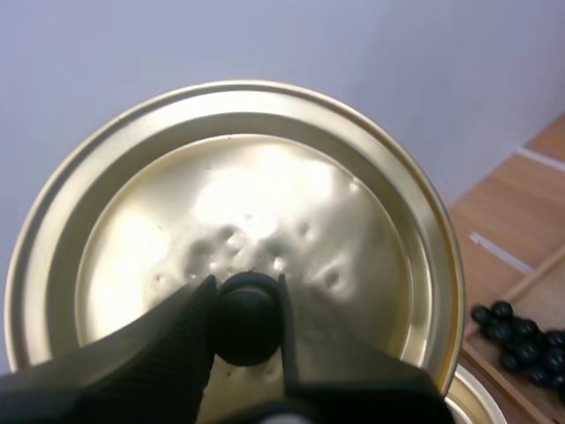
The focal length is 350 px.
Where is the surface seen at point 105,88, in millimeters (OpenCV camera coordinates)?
(-126, -84, 234)

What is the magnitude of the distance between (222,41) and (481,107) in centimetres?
35.3

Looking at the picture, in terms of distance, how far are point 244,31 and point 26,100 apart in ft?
0.510

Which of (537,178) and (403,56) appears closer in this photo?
(403,56)

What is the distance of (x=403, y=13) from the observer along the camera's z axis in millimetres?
320

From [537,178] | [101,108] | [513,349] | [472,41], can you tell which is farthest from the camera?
[537,178]

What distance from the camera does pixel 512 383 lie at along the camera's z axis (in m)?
0.342

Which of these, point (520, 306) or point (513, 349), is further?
point (520, 306)

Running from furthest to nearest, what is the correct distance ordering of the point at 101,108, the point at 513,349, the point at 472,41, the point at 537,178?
1. the point at 537,178
2. the point at 472,41
3. the point at 513,349
4. the point at 101,108

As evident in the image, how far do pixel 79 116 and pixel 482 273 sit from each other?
0.461m

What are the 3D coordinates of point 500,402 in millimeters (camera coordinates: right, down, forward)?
(213, 193, 343)

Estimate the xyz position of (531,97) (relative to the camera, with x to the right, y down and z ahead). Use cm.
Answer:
(34.4, -16.2, 48.3)

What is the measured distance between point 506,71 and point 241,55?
0.356m

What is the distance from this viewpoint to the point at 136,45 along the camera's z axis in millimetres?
231

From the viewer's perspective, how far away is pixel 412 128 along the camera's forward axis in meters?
0.401

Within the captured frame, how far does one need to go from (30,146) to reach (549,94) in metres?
0.635

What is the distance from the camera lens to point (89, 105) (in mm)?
234

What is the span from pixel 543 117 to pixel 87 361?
65.2 cm

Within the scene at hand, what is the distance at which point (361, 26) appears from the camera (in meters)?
0.306

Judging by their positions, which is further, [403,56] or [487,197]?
[487,197]

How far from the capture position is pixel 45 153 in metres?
0.235

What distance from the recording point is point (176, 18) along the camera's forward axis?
234 millimetres

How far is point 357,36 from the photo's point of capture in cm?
30.9
